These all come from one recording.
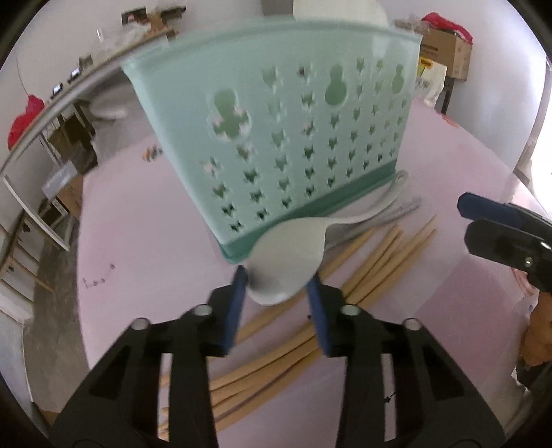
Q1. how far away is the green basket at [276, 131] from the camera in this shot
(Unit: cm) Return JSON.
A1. {"answer_cm": 10.0}

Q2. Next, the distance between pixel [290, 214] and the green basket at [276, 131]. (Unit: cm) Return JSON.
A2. {"answer_cm": 6.7}

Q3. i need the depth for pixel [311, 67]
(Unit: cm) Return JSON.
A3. {"answer_cm": 8.1}

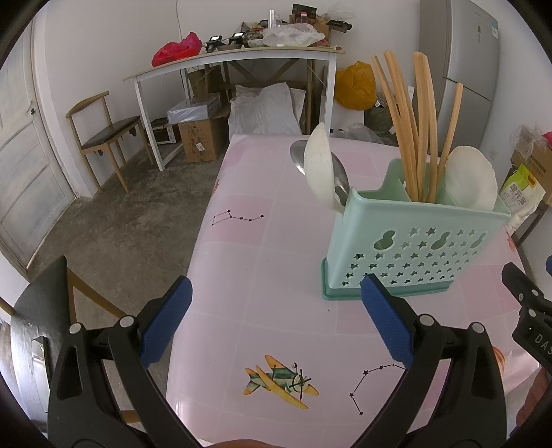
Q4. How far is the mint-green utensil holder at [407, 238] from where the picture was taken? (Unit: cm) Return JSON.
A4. {"answer_cm": 14.4}

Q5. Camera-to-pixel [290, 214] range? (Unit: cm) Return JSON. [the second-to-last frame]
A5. {"answer_cm": 15.2}

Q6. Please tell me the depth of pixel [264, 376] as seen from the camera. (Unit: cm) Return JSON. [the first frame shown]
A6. {"answer_cm": 10.2}

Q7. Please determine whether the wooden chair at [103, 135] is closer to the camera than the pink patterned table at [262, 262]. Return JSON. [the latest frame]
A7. {"answer": false}

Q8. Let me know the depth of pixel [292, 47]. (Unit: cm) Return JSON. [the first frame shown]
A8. {"answer_cm": 7.0}

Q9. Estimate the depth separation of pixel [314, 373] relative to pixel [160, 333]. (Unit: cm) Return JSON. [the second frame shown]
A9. {"answer_cm": 9.7}

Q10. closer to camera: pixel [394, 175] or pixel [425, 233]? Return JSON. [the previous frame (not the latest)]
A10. {"answer": "pixel [425, 233]"}

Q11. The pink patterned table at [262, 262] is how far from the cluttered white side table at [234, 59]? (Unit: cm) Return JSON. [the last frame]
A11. {"answer_cm": 92.1}

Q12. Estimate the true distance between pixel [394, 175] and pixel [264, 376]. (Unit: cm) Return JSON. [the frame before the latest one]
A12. {"answer_cm": 20.9}

